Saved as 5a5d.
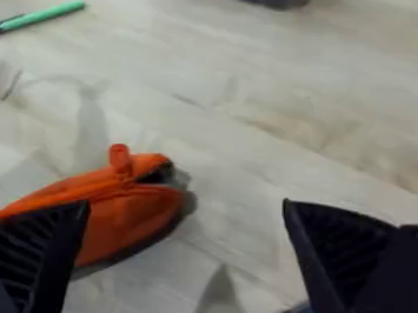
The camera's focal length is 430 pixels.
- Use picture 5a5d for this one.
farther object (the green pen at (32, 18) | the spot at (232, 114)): the green pen at (32, 18)
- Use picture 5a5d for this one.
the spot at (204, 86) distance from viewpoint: 46.5 cm
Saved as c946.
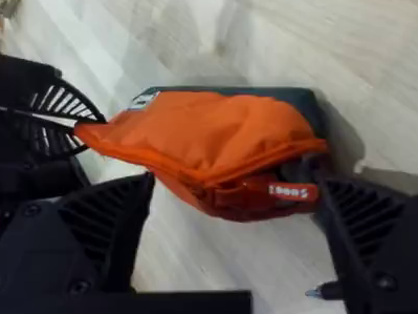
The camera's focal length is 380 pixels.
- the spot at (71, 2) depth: 57.7 cm
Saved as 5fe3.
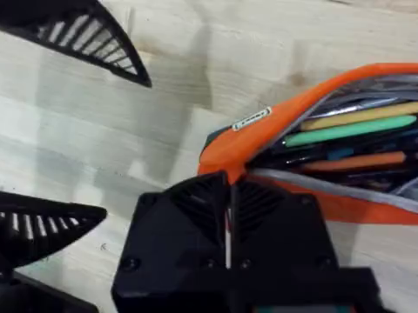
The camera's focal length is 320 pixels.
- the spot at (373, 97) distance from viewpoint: 26.5 cm
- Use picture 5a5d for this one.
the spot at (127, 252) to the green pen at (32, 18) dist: 32.8 cm
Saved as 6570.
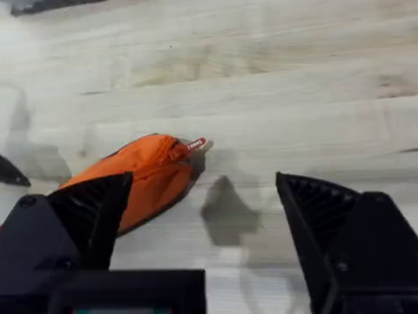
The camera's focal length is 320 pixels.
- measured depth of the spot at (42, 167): 43.3 cm
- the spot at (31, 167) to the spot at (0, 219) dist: 8.5 cm
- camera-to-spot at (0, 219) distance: 43.6 cm
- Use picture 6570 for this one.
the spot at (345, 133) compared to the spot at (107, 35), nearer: the spot at (345, 133)
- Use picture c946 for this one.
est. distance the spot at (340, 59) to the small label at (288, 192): 9.4 cm
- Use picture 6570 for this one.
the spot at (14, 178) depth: 33.8 cm
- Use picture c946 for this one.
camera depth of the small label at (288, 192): 19.4 cm
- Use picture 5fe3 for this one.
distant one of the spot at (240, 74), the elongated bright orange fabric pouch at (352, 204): the spot at (240, 74)
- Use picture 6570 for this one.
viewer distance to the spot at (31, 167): 43.7 cm
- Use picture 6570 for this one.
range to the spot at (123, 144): 41.2 cm
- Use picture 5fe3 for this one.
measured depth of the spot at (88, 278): 36.7 cm
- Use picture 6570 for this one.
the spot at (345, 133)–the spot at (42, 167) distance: 38.9 cm
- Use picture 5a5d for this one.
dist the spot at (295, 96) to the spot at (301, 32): 7.6 cm
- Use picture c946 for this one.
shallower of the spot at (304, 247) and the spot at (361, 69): the spot at (361, 69)
